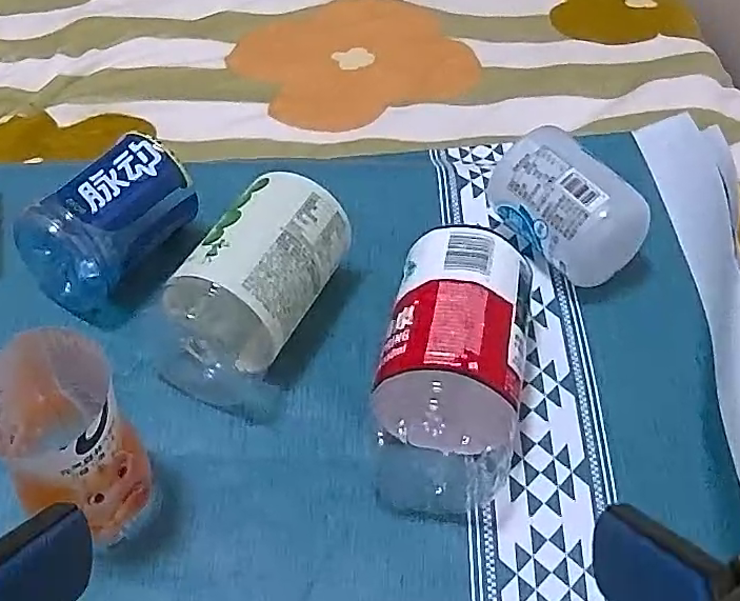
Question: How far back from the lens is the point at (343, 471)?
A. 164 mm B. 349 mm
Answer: B.

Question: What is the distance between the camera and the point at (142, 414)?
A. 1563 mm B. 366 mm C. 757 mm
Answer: B.

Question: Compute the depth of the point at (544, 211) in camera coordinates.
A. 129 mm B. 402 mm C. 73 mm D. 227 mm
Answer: B.

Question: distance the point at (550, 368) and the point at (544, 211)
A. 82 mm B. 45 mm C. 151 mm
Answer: A.

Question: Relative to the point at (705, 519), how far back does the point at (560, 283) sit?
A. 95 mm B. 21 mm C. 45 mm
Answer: A.

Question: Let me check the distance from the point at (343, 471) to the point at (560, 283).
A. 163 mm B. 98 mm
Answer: A.

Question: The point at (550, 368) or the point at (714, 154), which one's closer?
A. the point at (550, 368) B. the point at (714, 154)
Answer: A.

